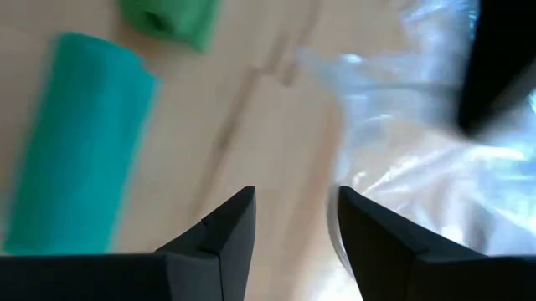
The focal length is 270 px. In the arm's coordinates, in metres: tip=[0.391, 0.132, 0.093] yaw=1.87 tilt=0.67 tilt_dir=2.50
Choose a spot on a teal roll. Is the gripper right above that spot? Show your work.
Teal roll: pixel (76, 142)
Spot straight below the gripper: (211, 178)
Gap right in the picture ≈ -0.078 m
Gap up in the picture ≈ 0.023 m
Picture right, in the arm's axes = (cos(yaw), sin(yaw)) = (cos(1.87), sin(1.87)) = (-0.295, 0.956)
Picture up, in the arm's axes = (-sin(yaw), cos(yaw)) = (-0.956, -0.295)
Move = gap right × picture right + gap up × picture up = -0.078 × (-0.295, 0.956) + 0.023 × (-0.956, -0.295) = (0.001, -0.081) m
New position = tip + move = (0.391, 0.132) + (0.001, -0.081) = (0.392, 0.051) m
Length of the move = √(0.001² + (-0.081)²) = 0.081 m
Lined up (within 0.02 m)? 0.081 ≥ 0.02, so no
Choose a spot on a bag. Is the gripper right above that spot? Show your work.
Bag: pixel (419, 150)
Spot straight below the gripper: (211, 178)
Gap right in the picture ≈ 0.282 m
Gap up in the picture ≈ 0.022 m
Picture right, in the arm's axes = (cos(yaw), sin(yaw)) = (cos(1.87), sin(1.87)) = (-0.295, 0.956)
Picture up, in the arm's axes = (-sin(yaw), cos(yaw)) = (-0.956, -0.295)
Move = gap right × picture right + gap up × picture up = 0.282 × (-0.295, 0.956) + 0.022 × (-0.956, -0.295) = (-0.104, 0.263) m
New position = tip + move = (0.391, 0.132) + (-0.104, 0.263) = (0.287, 0.395) m
Length of the move = √((-0.104)² + 0.263²) = 0.283 m
Lined up (within 0.02 m)? 0.283 ≥ 0.02, so no
